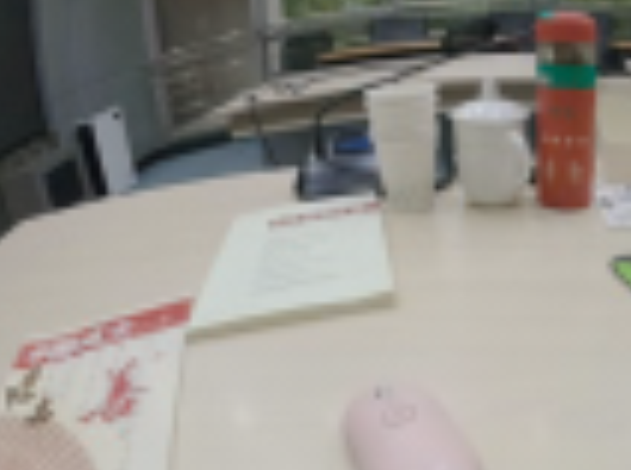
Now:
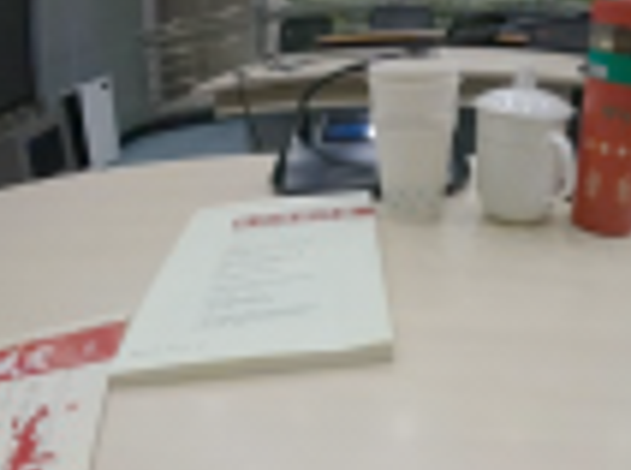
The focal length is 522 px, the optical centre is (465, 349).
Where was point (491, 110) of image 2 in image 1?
[463, 119]
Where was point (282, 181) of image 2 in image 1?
[304, 189]
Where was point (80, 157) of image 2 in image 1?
[97, 186]
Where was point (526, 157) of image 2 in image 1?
[493, 154]
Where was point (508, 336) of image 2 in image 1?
[480, 284]
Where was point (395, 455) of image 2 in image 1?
[397, 360]
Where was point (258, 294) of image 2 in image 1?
[295, 270]
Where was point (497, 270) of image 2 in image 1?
[474, 241]
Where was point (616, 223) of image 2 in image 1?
[573, 198]
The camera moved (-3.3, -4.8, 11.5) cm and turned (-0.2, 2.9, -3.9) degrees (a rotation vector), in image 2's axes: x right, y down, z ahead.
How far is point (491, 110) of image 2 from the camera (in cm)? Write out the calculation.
Same point in image 1: (463, 119)
Lens distortion: too large to triangulate
Depth by eye ≈ 39.7 cm
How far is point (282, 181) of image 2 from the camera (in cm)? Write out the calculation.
Same point in image 1: (304, 189)
Lens distortion: too large to triangulate
Depth by eye ≈ 50.0 cm
